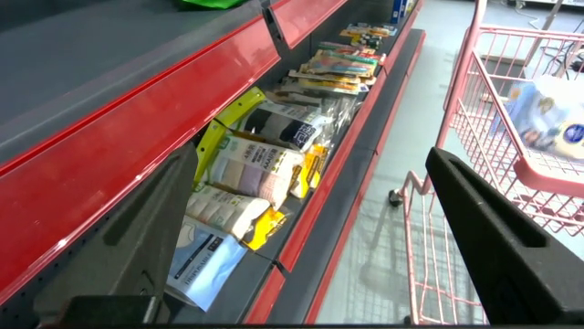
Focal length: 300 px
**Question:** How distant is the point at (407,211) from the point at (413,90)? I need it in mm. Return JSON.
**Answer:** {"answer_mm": 1096}

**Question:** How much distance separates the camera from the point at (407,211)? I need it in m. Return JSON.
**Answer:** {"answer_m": 1.114}

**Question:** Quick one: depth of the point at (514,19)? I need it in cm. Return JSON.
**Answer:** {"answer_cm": 292.2}

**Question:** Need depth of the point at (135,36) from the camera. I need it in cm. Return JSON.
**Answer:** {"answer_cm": 21.0}

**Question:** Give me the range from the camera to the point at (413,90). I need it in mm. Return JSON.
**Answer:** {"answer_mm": 1921}

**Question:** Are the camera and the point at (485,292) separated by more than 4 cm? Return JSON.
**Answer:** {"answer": true}

